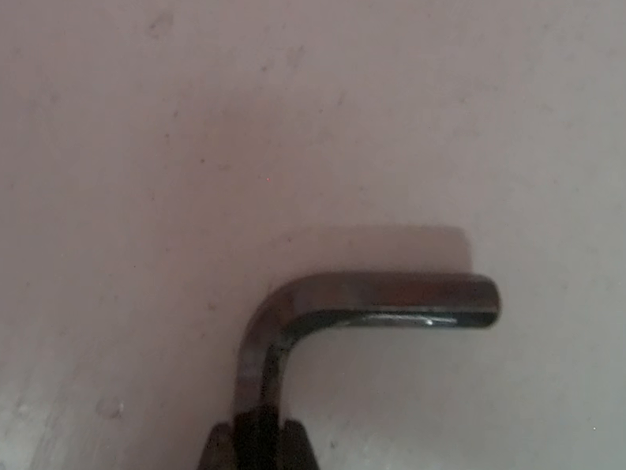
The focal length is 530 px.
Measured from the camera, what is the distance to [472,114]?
100 mm

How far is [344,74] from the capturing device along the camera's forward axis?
0.09m

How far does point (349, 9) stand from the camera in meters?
0.09

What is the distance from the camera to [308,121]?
0.310ft

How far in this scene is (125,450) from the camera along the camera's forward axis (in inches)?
3.94

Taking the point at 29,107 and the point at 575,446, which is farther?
the point at 575,446

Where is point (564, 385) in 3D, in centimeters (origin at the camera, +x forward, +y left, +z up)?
(11.3, -4.7, -2.6)

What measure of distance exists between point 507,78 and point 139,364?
0.08m

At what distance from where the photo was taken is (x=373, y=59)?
0.310 ft

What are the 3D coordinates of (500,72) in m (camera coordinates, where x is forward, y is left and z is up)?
(0.099, -0.034, 0.028)

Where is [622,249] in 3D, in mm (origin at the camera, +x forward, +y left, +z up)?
(109, -58, -1)

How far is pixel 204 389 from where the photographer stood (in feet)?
0.33

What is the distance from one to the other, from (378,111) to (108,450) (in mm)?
76

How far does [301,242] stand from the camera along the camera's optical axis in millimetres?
99

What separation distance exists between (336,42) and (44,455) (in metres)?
0.09

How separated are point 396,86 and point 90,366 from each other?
0.240 feet

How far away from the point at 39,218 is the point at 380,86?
0.07 meters

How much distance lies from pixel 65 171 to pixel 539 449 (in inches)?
4.02

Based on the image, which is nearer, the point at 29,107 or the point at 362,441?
the point at 29,107

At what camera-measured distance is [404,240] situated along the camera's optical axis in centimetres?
10.2
